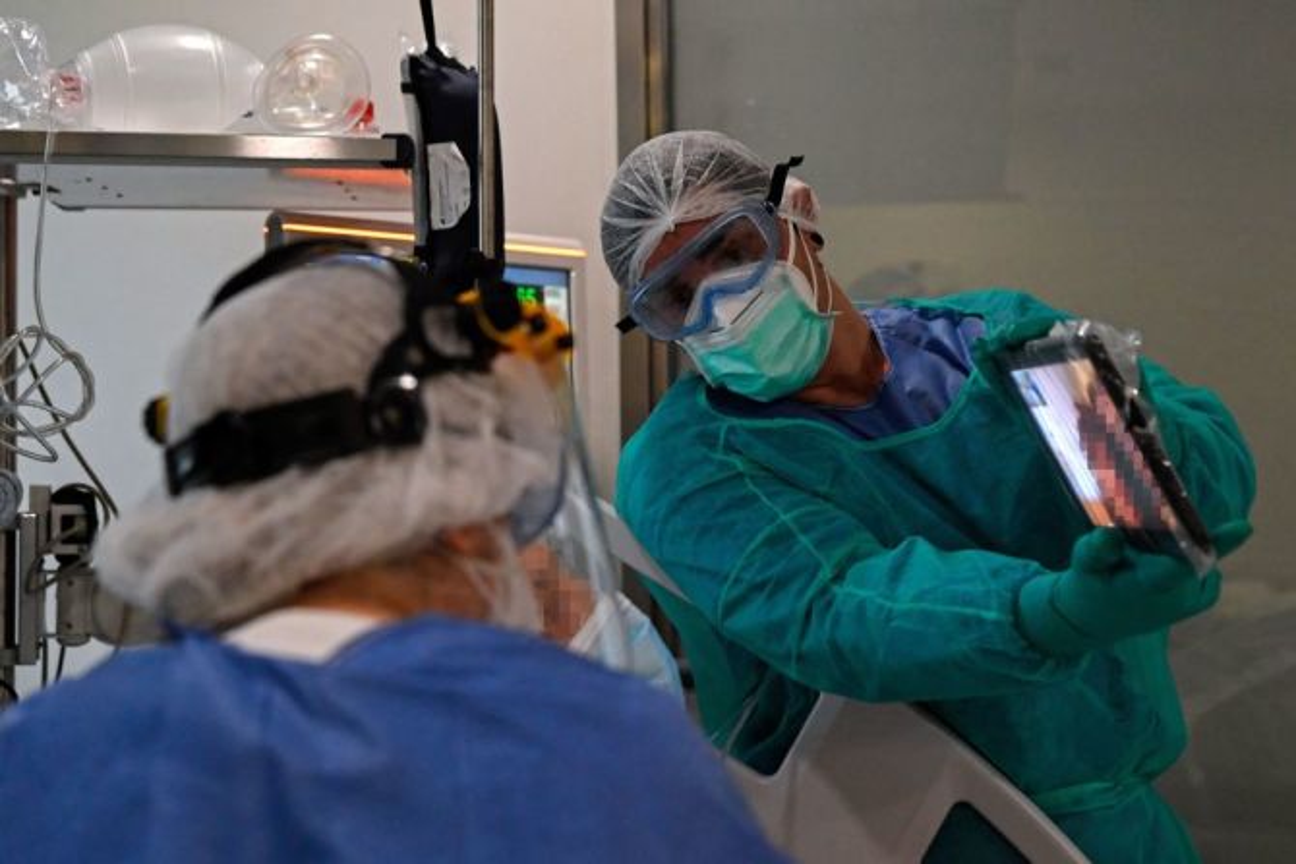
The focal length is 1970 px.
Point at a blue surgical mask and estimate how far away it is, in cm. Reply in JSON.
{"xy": [766, 339], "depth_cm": 188.5}
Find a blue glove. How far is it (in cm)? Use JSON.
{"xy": [1111, 596], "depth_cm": 149.8}
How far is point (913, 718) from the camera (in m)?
1.85
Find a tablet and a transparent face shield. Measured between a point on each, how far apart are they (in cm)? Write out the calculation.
Tablet: pixel (1107, 445), depth ~ 144.4 cm
Transparent face shield: pixel (573, 553), depth ~ 141.0 cm
Difference in the image plane ~ 39.8 cm
Depth difference = 144.4 - 141.0 = 3.4 cm
Straight-line distance = sqrt(difference in the image plane**2 + depth difference**2) = sqrt(39.8**2 + 3.4**2) = 39.9 cm
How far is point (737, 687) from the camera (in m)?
1.96
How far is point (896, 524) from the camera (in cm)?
185.3
